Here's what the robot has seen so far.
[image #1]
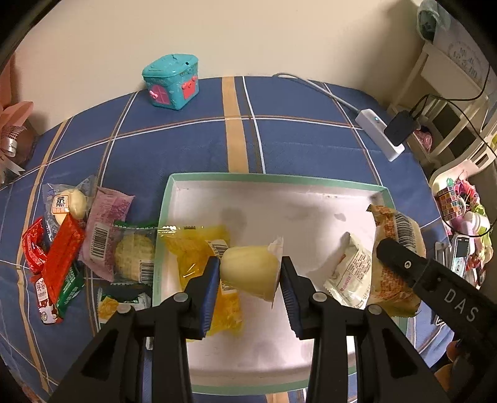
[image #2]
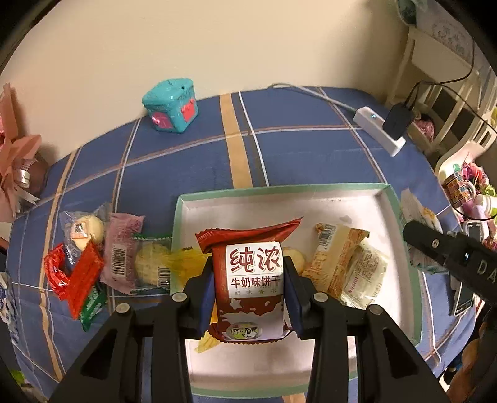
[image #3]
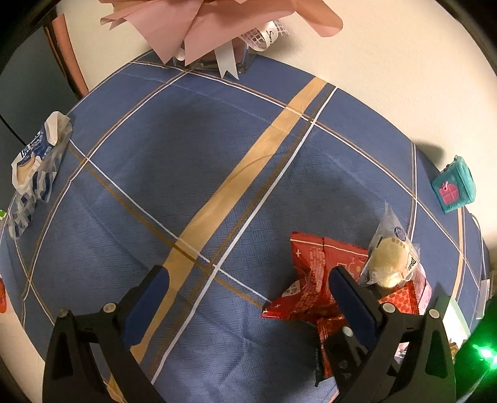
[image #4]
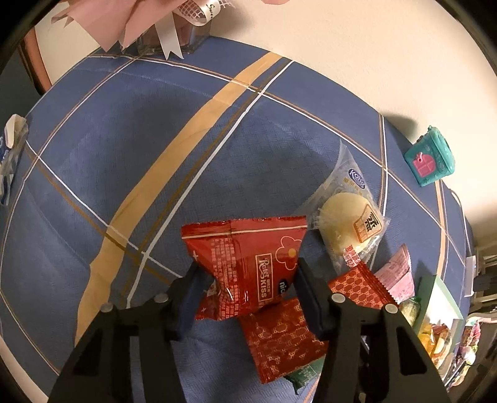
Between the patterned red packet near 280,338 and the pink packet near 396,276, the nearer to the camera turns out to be the patterned red packet.
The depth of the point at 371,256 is 17 cm.
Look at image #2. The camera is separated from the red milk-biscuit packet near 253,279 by 10 cm.
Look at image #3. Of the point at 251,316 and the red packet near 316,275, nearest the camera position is the red packet near 316,275.
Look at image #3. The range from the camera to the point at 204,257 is 17 cm.
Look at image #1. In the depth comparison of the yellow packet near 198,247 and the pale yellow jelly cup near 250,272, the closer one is the pale yellow jelly cup.
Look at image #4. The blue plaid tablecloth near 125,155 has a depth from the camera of 15 cm.
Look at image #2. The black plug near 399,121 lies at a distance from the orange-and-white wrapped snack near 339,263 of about 29 cm.
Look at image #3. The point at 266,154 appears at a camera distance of 21 cm.
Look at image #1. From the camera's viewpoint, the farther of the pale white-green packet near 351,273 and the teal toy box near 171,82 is the teal toy box.
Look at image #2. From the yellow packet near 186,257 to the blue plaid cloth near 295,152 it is 22 cm.
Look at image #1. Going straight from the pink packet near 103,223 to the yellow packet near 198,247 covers 12 cm.
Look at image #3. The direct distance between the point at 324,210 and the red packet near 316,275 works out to 9 cm.
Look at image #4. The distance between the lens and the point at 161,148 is 16 cm.
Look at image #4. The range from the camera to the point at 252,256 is 10 cm.
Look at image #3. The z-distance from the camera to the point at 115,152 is 20 cm.
